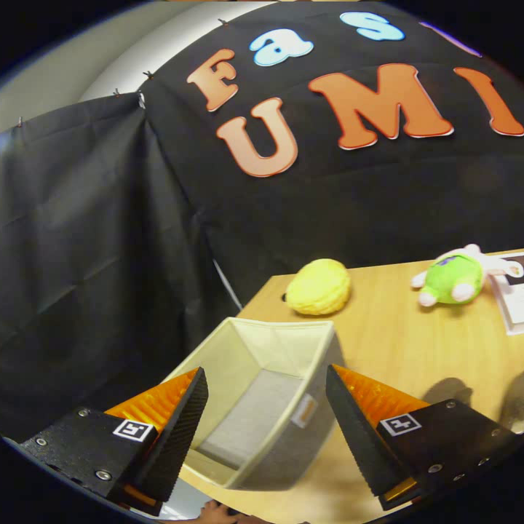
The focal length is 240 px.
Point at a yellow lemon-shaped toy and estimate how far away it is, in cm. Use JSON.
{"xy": [318, 288], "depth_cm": 53.8}
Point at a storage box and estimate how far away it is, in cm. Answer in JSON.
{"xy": [266, 426], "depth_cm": 32.6}
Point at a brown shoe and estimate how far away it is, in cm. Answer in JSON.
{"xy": [434, 397], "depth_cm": 24.5}
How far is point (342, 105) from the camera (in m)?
0.52
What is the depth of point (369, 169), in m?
0.60
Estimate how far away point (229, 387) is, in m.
0.38
